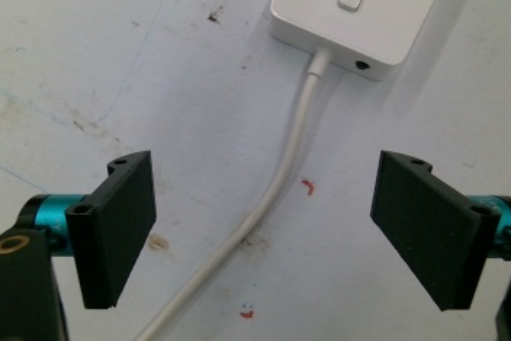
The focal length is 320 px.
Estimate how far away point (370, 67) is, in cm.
19.3
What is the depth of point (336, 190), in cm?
20.9
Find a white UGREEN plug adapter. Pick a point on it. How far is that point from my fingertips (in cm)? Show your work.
Where the fingertips would meet: at (265, 184), depth ≈ 11.2 cm
White UGREEN plug adapter: at (363, 25), depth ≈ 18.4 cm
Ahead = object depth - fingertip depth = 18.4 - 11.2 = 7.2 cm
Right of the fingertips ≈ 6.5 cm
Down from the fingertips ≈ -9.0 cm
Straight-line distance = √(ahead² + right² + down²) = √(7.2² + 6.5² + (-9.0)²) = 13.2 cm
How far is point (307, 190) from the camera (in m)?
0.21
